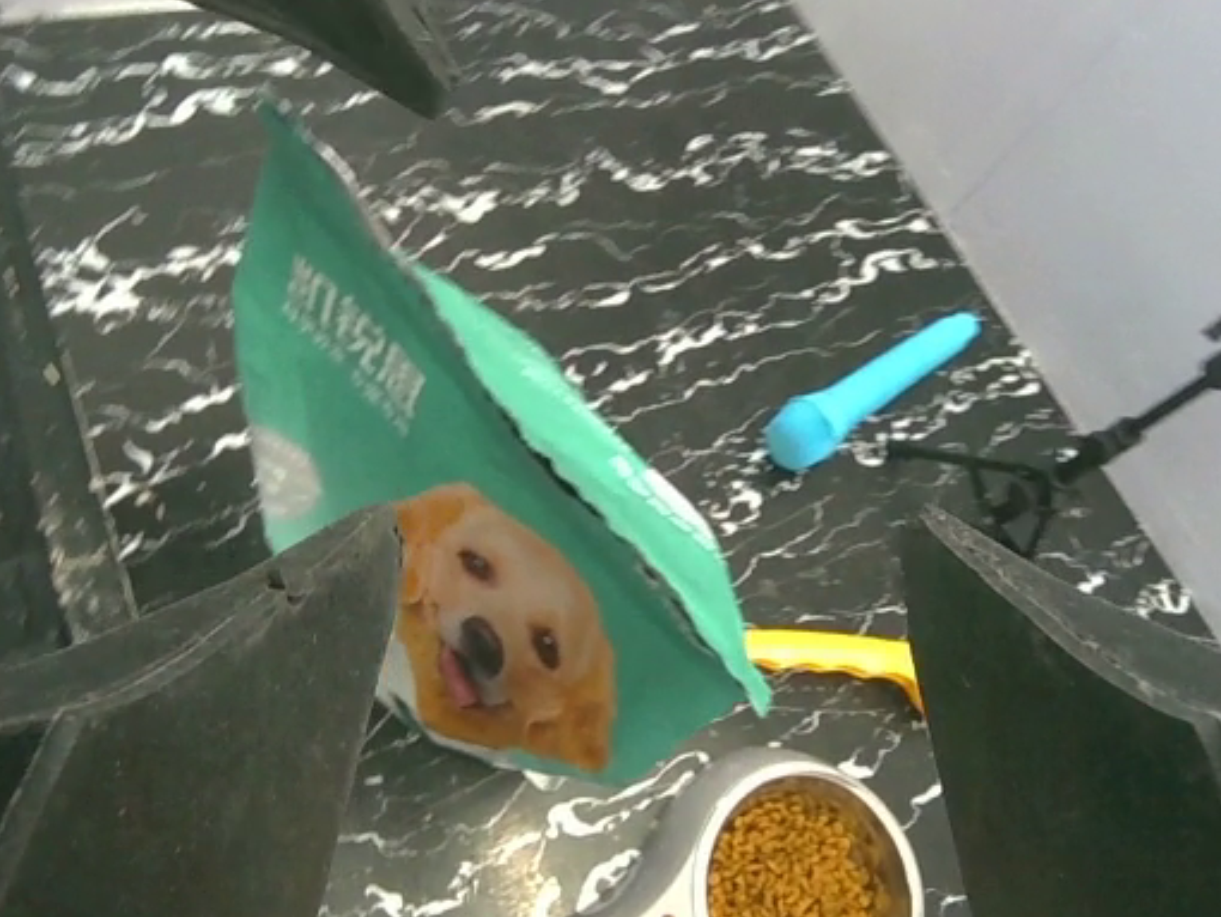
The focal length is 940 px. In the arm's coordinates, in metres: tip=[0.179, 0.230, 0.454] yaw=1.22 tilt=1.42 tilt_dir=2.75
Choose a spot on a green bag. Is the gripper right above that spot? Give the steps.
Green bag: at (568, 640)
Where the gripper would land: (429, 845)
Offset right in the picture ≈ 0.019 m
Offset up in the picture ≈ 0.033 m
Picture right, in the arm's axes = (cos(yaw), sin(yaw)) = (cos(1.22), sin(1.22)) = (0.344, 0.939)
Picture up, in the arm's axes = (-sin(yaw), cos(yaw)) = (-0.939, 0.344)
Move = offset right × picture right + offset up × picture up = 0.019 × (0.344, 0.939) + 0.033 × (-0.939, 0.344) = (-0.024, 0.029) m
Target = tip + move = (0.179, 0.230) + (-0.024, 0.029) = (0.155, 0.259) m
Length of the move = √((-0.024)² + 0.029²) = 0.038 m
Lined up (within 0.02 m)? 0.038 ≥ 0.02, so no
